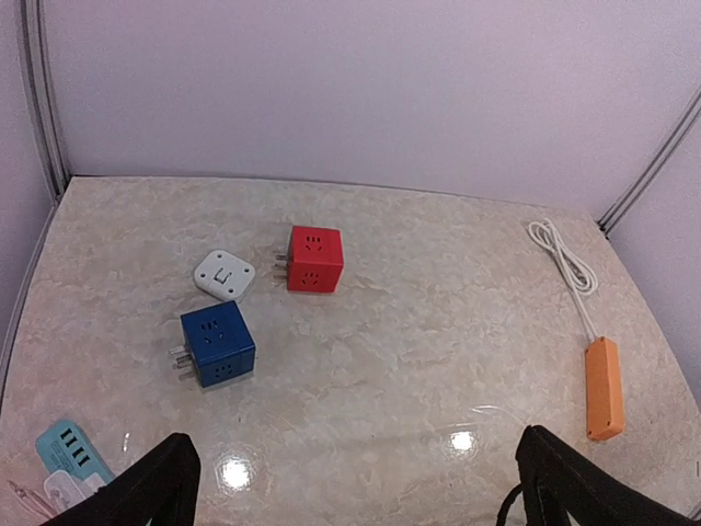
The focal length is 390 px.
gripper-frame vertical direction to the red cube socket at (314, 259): down
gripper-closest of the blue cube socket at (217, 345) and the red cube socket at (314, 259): the blue cube socket
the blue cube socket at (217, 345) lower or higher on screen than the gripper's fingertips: higher
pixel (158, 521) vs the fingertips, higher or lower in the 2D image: lower
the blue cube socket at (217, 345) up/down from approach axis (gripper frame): down 5.1 inches
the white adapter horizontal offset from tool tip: left 5.9 inches
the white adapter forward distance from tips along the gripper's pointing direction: 12.9 inches
